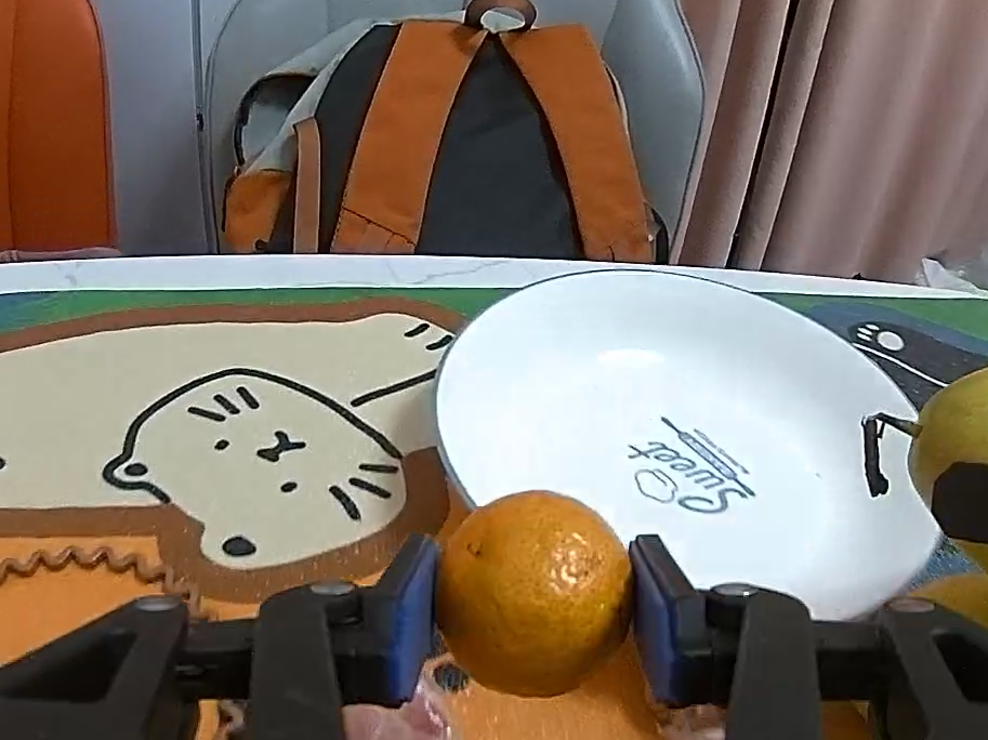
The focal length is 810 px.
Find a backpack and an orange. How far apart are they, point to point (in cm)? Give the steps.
Backpack: at (434, 136), depth ≈ 65.4 cm
Orange: at (530, 576), depth ≈ 12.4 cm
Gap across the image ≈ 23.7 cm
Depth gap = 65.4 - 12.4 = 53.0 cm
Total distance = sqrt(gap across the image^2 + depth gap^2) = sqrt(23.7^2 + 53.0^2) = 58.1 cm
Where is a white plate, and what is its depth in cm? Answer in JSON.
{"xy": [705, 414], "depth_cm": 36.5}
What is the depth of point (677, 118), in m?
0.73
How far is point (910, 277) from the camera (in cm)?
197.6
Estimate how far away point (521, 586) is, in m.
0.12
